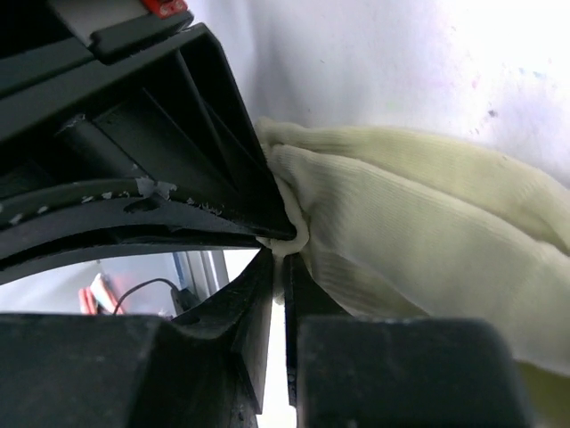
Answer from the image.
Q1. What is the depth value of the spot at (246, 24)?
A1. Approx. 14.0 cm

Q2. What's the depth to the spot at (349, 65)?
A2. Approx. 11.0 cm

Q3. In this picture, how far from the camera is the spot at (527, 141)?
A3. Approx. 8.0 cm

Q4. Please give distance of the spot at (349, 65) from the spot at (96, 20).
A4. Approx. 7.0 cm

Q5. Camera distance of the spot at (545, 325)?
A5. Approx. 8.0 cm

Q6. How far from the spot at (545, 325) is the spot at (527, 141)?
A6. Approx. 4.3 cm

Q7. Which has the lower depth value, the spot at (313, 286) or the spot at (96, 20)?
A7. The spot at (96, 20)

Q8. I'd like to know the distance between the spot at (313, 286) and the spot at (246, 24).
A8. Approx. 10.8 cm

